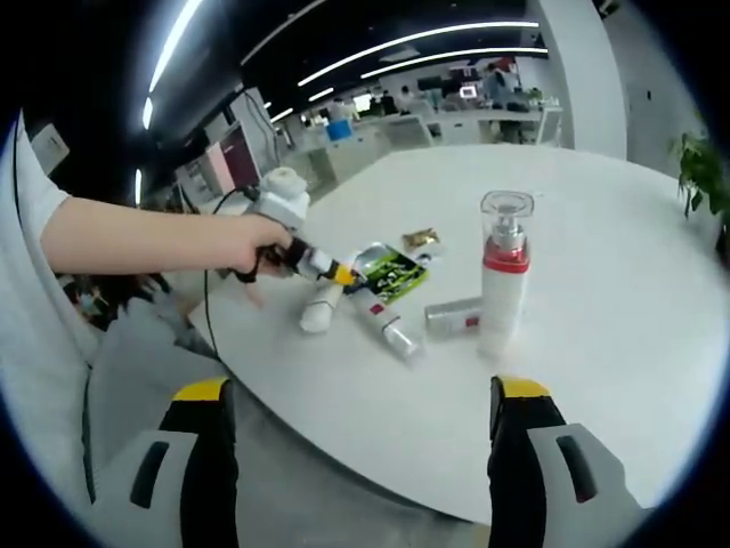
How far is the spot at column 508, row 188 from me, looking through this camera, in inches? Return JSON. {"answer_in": 19.6}
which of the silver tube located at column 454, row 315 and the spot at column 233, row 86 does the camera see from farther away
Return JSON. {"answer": "spot at column 233, row 86"}
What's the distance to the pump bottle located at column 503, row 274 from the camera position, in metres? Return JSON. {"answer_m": 0.156}
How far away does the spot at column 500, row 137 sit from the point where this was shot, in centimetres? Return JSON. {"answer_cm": 261.4}
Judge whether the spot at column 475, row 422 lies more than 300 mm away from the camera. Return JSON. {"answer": false}
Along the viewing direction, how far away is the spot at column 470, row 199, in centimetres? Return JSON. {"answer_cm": 50.8}
